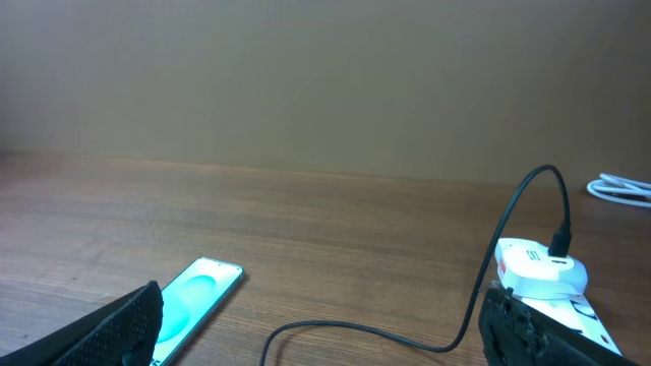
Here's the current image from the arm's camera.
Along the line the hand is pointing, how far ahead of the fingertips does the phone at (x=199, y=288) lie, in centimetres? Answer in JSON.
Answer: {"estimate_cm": 20.3}
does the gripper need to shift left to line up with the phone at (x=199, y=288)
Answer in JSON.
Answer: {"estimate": true}
